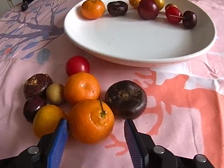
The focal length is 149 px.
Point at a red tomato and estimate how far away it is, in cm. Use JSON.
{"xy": [77, 64], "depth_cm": 16.9}
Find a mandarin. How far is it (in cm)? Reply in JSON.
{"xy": [93, 8], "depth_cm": 24.1}
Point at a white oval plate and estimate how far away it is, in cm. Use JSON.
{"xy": [137, 43], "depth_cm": 20.3}
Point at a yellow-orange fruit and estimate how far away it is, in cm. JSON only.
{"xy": [46, 120], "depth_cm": 12.3}
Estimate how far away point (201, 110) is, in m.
0.13
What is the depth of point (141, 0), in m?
0.23
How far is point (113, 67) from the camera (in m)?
0.19
